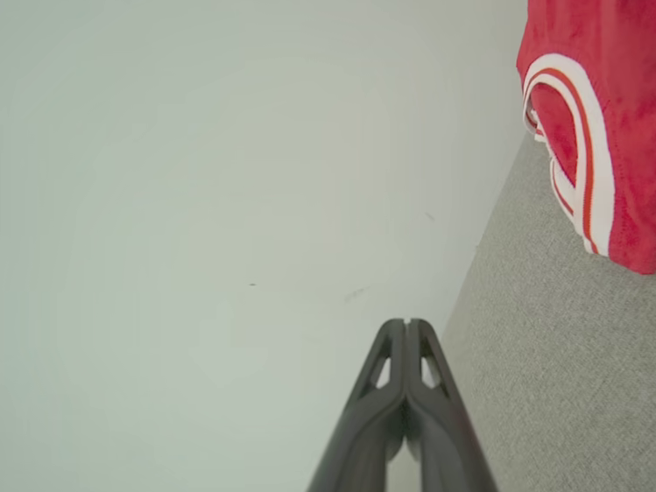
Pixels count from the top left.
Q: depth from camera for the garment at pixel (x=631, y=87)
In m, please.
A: Estimated at 0.133 metres.
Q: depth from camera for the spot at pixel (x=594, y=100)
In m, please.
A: Estimated at 0.158 metres.
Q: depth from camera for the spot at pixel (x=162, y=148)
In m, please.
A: Estimated at 0.480 metres.
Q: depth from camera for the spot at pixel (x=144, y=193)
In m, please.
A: Estimated at 0.492 metres.
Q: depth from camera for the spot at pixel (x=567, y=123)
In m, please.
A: Estimated at 0.179 metres.
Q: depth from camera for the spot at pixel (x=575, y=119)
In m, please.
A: Estimated at 0.170 metres.
